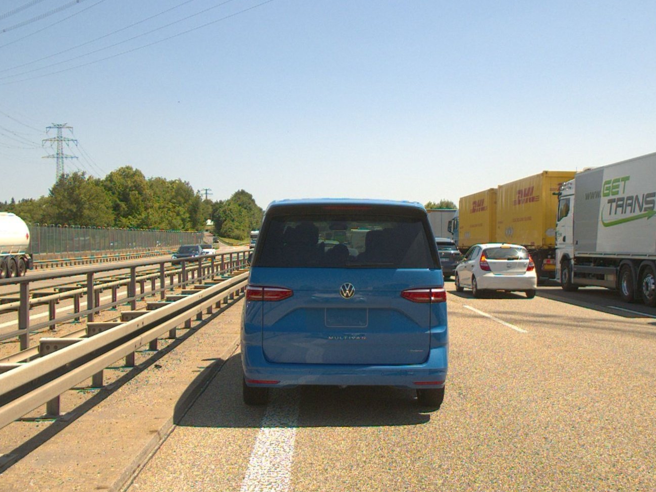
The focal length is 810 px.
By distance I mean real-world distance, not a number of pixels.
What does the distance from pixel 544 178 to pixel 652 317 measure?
45.2 feet

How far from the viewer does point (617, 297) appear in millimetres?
22824

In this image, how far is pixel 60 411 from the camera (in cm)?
668

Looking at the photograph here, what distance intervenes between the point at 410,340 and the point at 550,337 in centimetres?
688

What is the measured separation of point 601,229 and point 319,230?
17.0m

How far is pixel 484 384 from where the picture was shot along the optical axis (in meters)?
8.93

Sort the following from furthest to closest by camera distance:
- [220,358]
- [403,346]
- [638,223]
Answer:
[638,223] > [220,358] > [403,346]

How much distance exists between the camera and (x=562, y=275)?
27.0 meters

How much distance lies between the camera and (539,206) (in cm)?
3055

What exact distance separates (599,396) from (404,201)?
9.35 feet

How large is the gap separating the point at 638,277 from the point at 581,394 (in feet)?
45.3

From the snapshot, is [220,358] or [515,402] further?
[220,358]

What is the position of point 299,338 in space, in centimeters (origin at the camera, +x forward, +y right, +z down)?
(695, -24, 75)

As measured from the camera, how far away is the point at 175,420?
6763mm

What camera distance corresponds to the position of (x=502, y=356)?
10925mm

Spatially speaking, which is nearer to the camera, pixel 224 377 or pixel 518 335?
pixel 224 377

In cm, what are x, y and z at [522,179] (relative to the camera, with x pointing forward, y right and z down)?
(3293, 790, -256)

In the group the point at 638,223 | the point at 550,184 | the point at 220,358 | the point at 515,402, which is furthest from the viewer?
the point at 550,184

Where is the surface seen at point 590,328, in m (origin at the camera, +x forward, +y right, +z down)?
(14.66, 4.74, 1.42)

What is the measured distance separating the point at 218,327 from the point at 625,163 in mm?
13059

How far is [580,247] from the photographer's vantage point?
25.2 meters

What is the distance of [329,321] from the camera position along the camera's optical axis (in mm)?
7054

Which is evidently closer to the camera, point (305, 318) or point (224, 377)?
point (305, 318)
